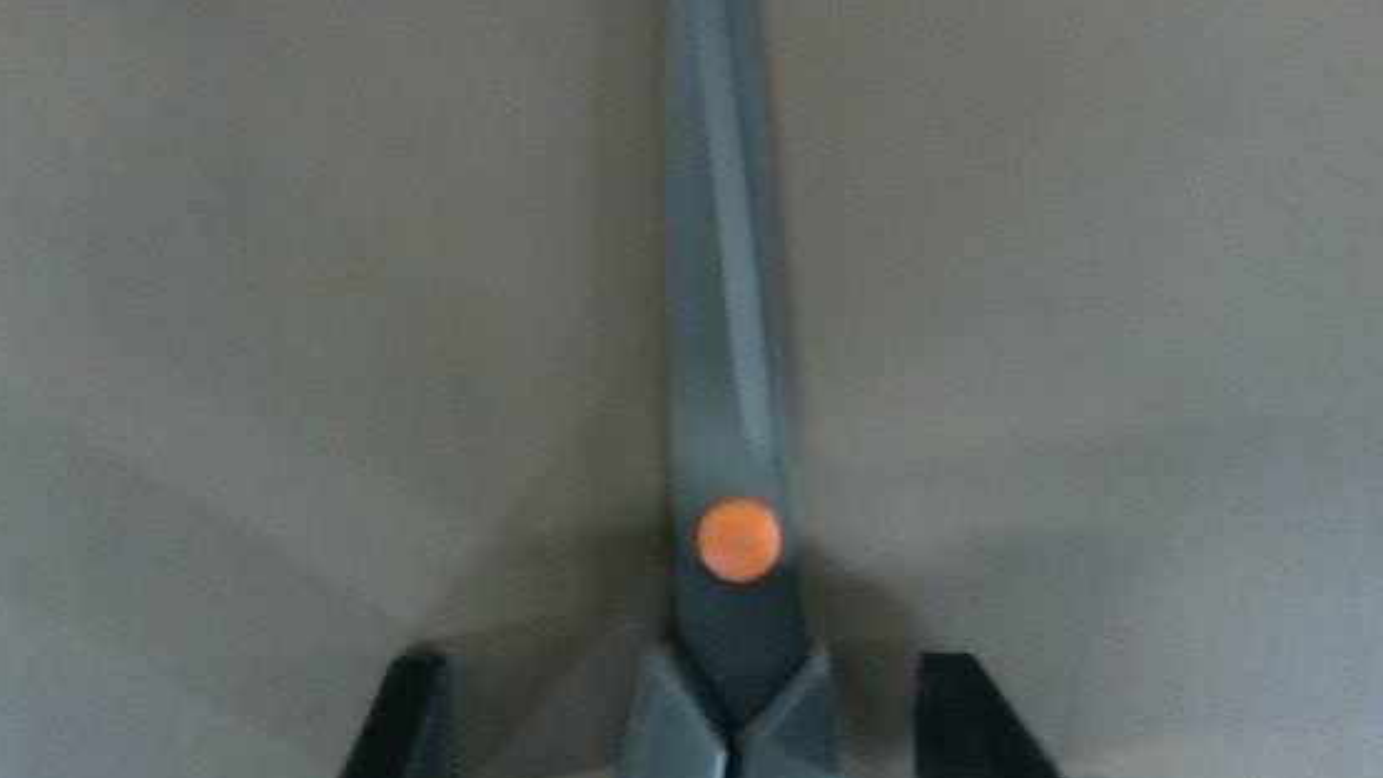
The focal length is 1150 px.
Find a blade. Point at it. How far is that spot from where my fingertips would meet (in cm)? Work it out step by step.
Where the fingertips would meet: pixel (681, 714), depth ≈ 16.0 cm
Blade: pixel (743, 634), depth ≈ 14.2 cm
Ahead = object depth - fingertip depth = 14.2 - 16.0 = -1.8 cm
Right of the fingertips ≈ 0.6 cm
Down from the fingertips ≈ -1.7 cm
Total distance = √(ahead² + right² + down²) = √((-1.8)² + 0.6² + (-1.7)²) = 2.5 cm
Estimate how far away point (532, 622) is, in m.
0.146
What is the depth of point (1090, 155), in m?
0.141
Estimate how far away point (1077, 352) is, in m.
0.145
